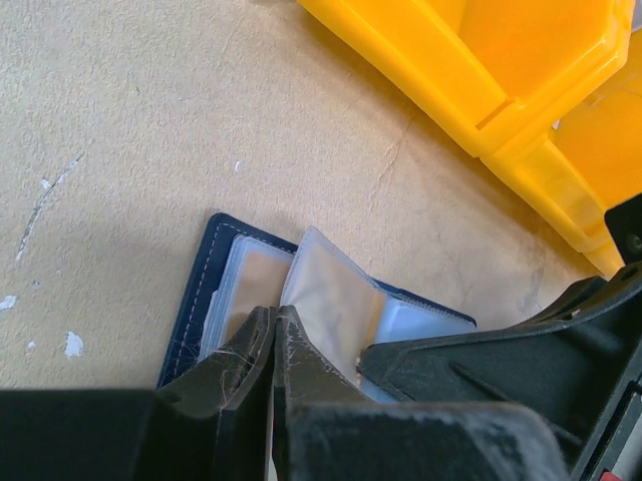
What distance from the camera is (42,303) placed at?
119mm

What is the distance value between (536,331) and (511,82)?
0.369 ft

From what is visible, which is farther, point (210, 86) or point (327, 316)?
point (327, 316)

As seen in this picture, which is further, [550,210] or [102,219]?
[550,210]

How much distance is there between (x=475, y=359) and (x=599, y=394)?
0.136 ft

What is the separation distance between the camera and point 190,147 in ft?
0.485

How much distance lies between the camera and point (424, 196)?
0.226 m

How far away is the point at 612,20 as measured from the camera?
0.180 m

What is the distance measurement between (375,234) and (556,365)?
88 millimetres

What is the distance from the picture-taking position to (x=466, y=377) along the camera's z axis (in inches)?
6.51

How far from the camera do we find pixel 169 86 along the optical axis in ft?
0.472

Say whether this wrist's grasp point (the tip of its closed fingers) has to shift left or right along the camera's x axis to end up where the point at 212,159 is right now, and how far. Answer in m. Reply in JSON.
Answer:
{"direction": "left", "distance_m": 0.023}

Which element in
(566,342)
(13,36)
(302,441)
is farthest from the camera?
(566,342)

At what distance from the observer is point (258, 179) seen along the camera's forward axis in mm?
164

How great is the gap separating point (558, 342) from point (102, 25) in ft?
0.633

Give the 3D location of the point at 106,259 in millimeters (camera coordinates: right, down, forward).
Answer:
(-67, 6, 130)

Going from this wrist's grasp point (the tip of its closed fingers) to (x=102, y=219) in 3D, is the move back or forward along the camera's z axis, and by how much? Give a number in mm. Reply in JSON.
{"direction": "back", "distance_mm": 18}

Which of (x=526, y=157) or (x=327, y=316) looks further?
(x=526, y=157)

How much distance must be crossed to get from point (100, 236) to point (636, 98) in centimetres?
32.6

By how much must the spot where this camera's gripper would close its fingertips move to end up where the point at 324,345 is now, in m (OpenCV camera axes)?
(0.017, 0.016, 0.025)

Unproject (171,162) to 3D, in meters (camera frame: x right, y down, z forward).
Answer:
(-0.051, -0.026, 0.143)

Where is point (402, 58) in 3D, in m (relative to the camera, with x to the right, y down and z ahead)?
(0.032, -0.072, 0.172)

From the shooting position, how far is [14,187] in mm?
115

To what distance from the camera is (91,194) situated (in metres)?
0.128

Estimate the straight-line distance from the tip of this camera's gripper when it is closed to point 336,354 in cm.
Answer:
4.2

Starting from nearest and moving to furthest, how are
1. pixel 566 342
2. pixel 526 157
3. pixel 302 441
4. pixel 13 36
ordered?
pixel 302 441 < pixel 13 36 < pixel 566 342 < pixel 526 157

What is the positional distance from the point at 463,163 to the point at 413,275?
0.248 feet
